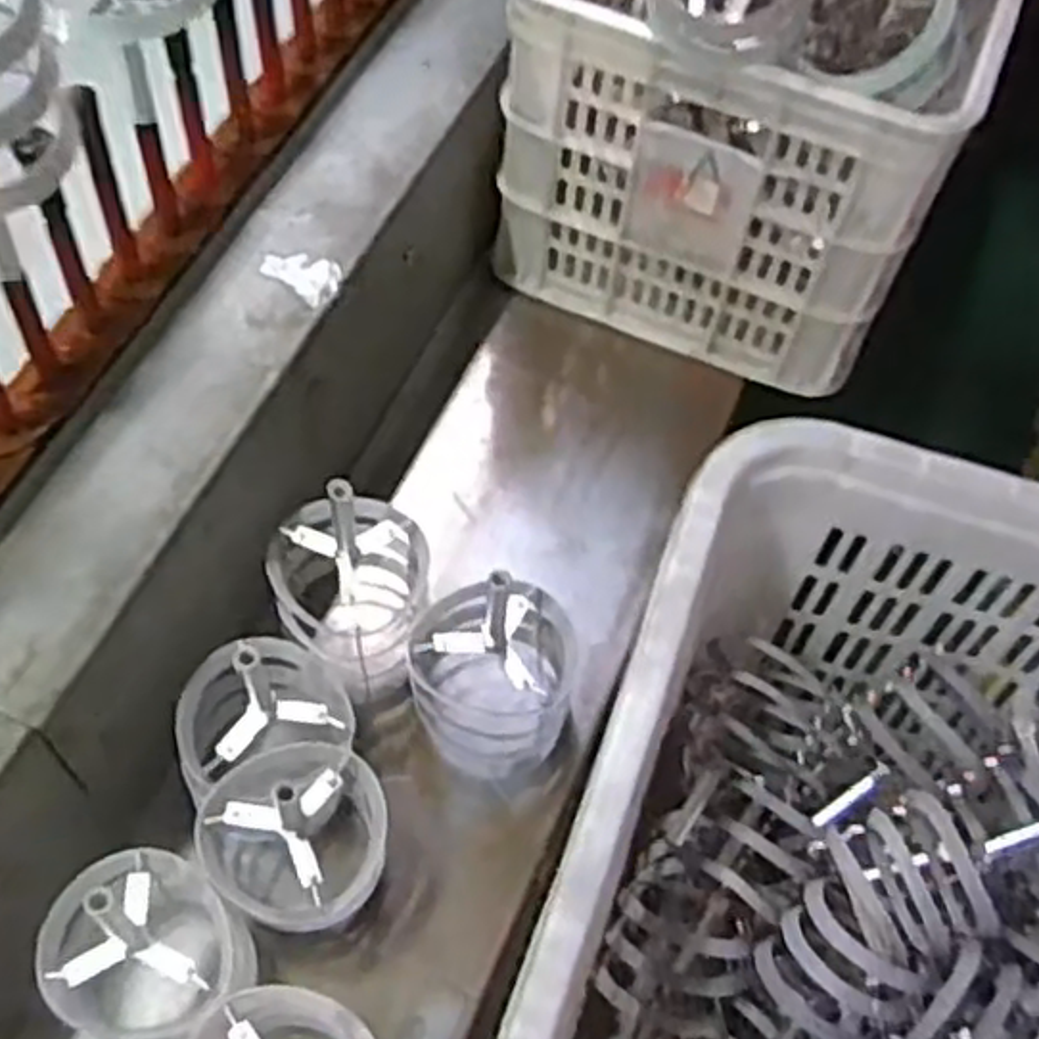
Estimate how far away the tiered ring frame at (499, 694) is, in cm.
81.8
